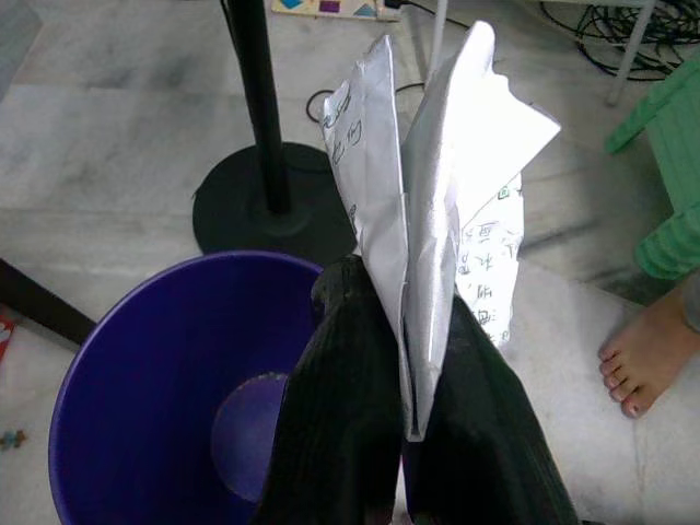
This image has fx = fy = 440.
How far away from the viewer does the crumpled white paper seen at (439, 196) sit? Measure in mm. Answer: 64 mm.
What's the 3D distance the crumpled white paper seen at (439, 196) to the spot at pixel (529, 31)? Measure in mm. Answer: 1179 mm.
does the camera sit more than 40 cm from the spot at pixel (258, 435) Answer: Yep.
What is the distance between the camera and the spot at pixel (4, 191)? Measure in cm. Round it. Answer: 77 cm.
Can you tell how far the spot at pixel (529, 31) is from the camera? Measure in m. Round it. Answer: 1.03 m.
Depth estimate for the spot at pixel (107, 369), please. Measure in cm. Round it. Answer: 38 cm.
